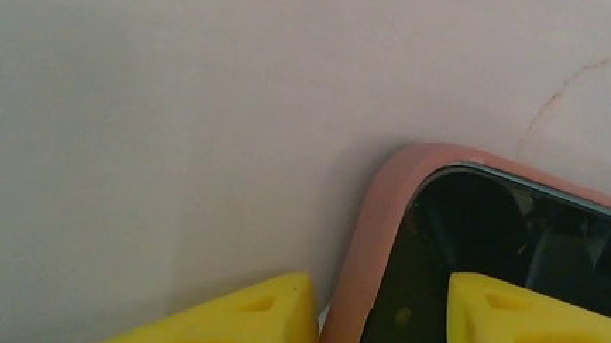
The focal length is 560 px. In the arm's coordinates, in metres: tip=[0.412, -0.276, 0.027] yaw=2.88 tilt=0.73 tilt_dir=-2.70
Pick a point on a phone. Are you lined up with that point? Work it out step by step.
Phone: at (484, 215)
Going straight down, the gripper lands at: (379, 301)
Gap right in the picture ≈ 0.019 m
Gap up in the picture ≈ 0.013 m
Picture right, in the arm's axes = (cos(yaw), sin(yaw)) = (cos(2.88), sin(2.88)) = (-0.966, 0.259)
Picture up, in the arm's axes = (-sin(yaw), cos(yaw)) = (-0.259, -0.966)
Move = gap right × picture right + gap up × picture up = 0.019 × (-0.966, 0.259) + 0.013 × (-0.259, -0.966) = (-0.022, -0.008) m
Target = tip + move = (0.412, -0.276) + (-0.022, -0.008) = (0.390, -0.284) m
Length of the move = √((-0.022)² + (-0.008)²) = 0.023 m
Lined up (within 0.02 m)? 0.023 ≥ 0.02, so no
